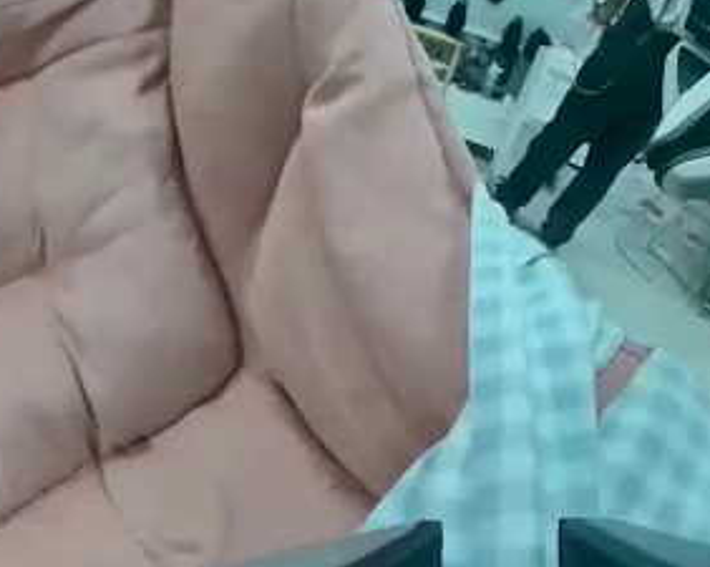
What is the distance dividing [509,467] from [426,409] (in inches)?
2.44

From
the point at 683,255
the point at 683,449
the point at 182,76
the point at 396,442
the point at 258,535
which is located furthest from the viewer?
the point at 683,255

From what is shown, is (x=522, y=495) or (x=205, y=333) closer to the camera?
(x=522, y=495)

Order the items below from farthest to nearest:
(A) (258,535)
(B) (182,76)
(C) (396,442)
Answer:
(B) (182,76) > (A) (258,535) > (C) (396,442)

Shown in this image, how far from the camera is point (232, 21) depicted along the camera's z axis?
262 millimetres

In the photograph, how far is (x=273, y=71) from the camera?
10.15 inches

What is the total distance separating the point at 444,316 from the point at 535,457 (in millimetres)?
83

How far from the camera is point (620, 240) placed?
1.842 metres

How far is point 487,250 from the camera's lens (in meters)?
0.187

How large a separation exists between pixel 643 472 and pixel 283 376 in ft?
0.733

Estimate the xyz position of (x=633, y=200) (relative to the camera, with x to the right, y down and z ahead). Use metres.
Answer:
(1.849, -0.645, 2.135)

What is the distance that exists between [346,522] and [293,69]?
0.292m

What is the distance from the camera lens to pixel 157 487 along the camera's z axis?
26.0 cm

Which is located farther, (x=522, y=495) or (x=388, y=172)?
(x=388, y=172)

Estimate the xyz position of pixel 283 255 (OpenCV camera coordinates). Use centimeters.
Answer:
(-4.6, -1.8, 25.6)

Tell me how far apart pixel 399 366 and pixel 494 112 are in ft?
8.549

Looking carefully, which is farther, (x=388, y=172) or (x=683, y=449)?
(x=388, y=172)

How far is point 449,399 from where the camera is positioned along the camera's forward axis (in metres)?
0.164

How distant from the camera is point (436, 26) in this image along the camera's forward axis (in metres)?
2.473

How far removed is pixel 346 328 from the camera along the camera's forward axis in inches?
8.05

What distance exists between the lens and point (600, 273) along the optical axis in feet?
4.938

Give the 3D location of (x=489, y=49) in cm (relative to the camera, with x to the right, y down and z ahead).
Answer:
(83.2, -169.3, 240.8)

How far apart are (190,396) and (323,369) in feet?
0.471
